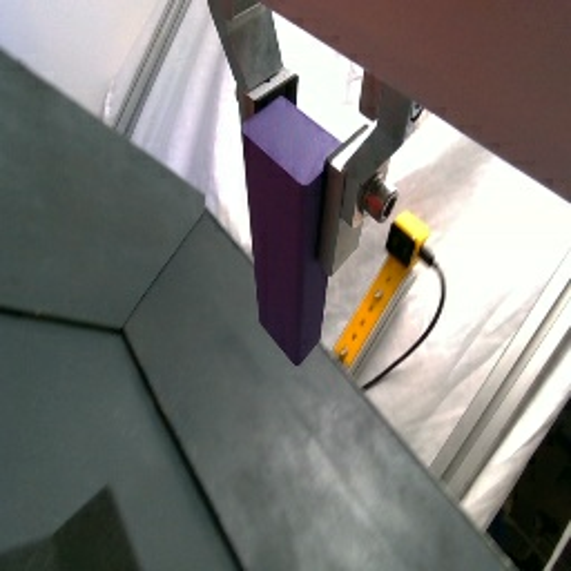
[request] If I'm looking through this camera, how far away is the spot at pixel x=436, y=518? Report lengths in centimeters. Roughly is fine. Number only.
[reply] 36
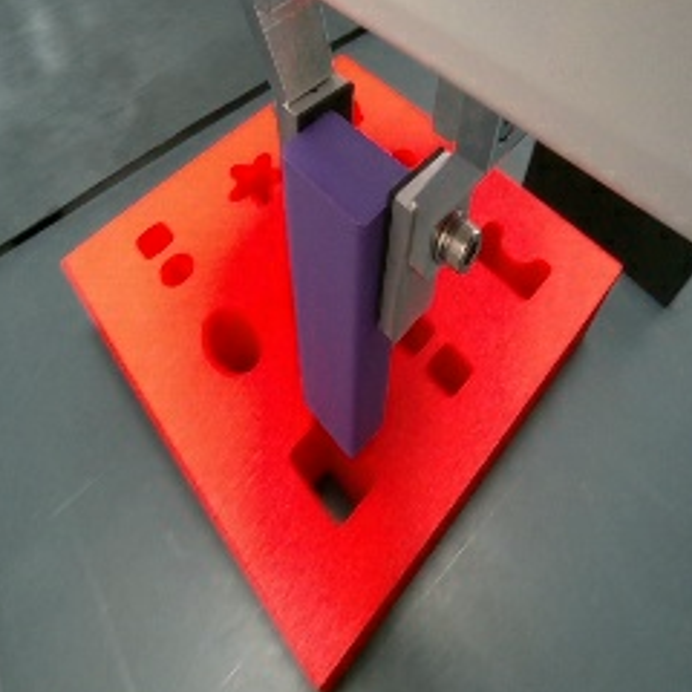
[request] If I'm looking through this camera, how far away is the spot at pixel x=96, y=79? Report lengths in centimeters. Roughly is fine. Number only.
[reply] 35
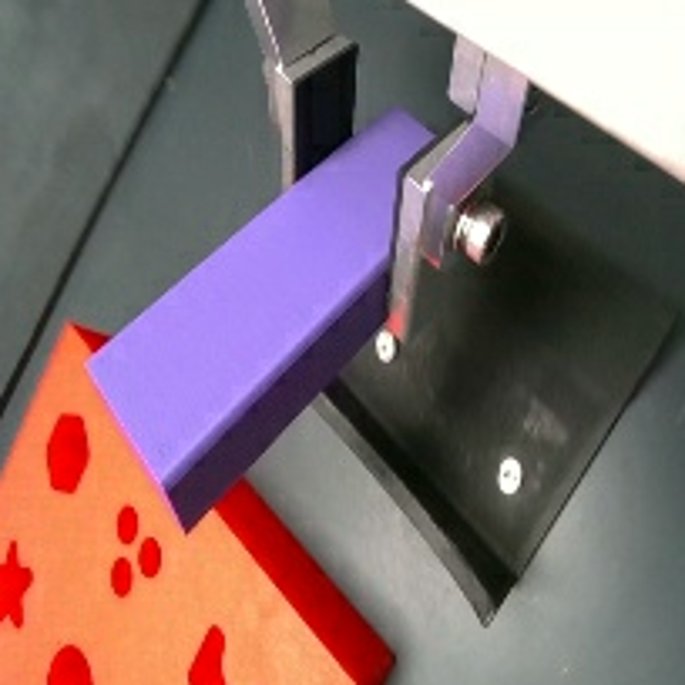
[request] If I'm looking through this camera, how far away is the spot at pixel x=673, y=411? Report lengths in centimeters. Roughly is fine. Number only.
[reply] 22
